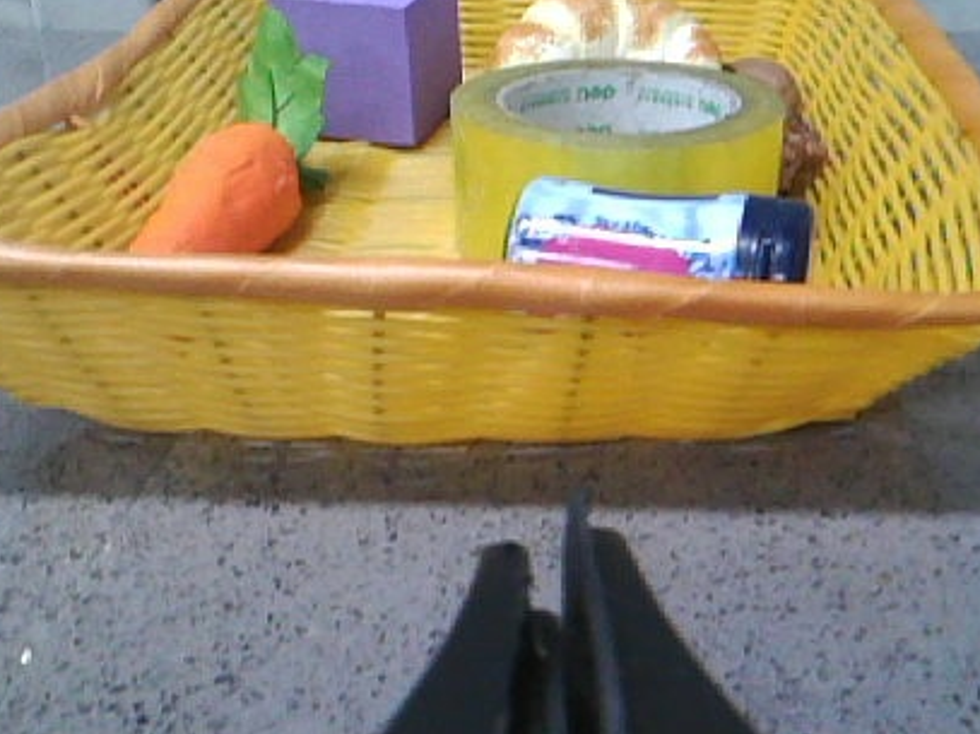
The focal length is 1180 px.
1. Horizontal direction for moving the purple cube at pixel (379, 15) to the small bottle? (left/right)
Right.
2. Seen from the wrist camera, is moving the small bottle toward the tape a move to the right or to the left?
Left.
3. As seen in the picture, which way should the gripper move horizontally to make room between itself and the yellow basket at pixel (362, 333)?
Right.
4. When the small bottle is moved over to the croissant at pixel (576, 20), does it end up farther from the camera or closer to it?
Farther.
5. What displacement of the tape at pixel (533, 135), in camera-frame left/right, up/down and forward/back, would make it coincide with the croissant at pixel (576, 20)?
Right 0.018 m; up 0.067 m; forward 0.133 m.
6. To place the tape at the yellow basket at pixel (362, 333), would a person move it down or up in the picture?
Down.
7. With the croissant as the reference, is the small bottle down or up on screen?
Down.
